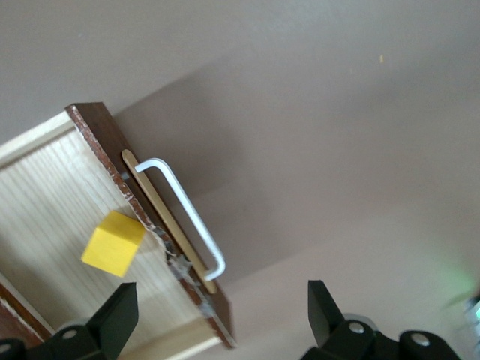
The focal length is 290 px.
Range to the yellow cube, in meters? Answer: 0.315
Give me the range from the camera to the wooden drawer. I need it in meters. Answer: 0.338
